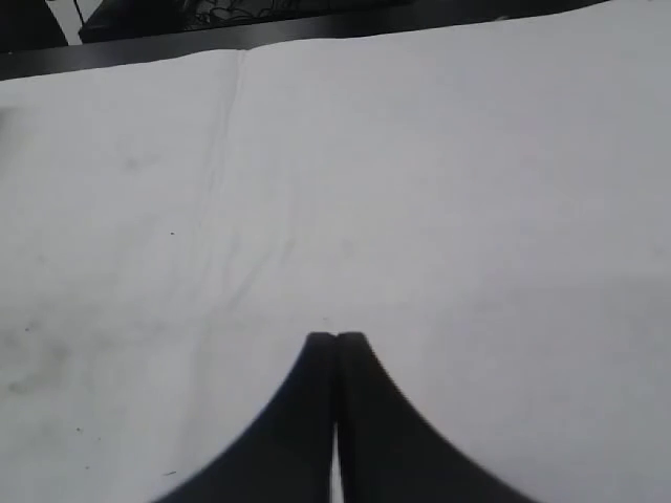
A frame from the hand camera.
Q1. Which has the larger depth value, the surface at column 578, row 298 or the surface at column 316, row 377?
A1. surface at column 578, row 298

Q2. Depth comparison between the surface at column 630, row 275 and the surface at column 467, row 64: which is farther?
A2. surface at column 467, row 64

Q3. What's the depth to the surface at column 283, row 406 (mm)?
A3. 84

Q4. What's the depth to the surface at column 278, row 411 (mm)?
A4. 83

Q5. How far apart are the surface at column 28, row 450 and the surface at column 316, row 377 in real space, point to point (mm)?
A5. 193

